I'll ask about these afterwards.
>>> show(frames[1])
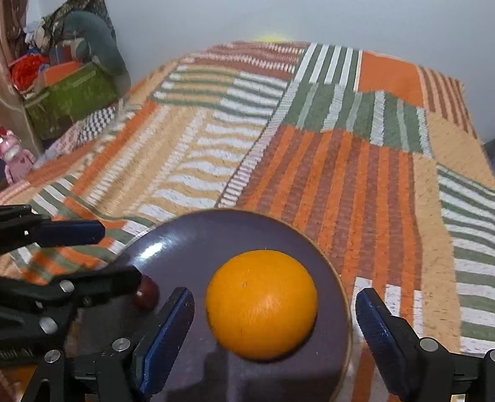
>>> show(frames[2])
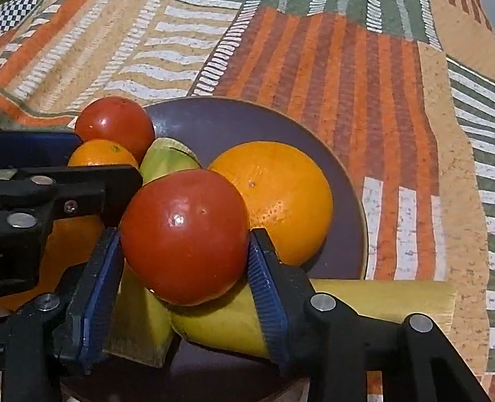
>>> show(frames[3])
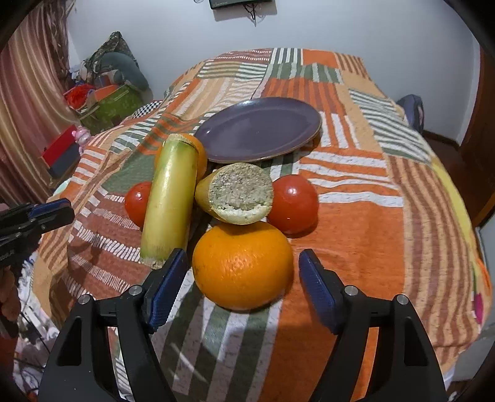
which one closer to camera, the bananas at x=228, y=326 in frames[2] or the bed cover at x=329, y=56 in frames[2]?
The bananas

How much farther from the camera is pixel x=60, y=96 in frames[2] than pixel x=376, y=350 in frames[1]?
18 centimetres

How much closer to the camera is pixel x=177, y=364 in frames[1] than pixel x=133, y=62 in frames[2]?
13 centimetres

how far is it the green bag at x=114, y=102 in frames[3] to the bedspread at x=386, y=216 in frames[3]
Approximately 169 centimetres

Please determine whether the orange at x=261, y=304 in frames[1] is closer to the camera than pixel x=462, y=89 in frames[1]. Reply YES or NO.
YES

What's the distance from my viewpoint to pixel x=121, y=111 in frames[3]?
Approximately 118 centimetres

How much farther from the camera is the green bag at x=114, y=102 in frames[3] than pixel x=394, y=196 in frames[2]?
90 centimetres

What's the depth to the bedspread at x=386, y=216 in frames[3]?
Approximately 14 centimetres

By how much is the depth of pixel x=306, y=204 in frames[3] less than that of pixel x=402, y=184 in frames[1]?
11 centimetres

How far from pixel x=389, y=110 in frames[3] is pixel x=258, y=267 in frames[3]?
Approximately 46 centimetres

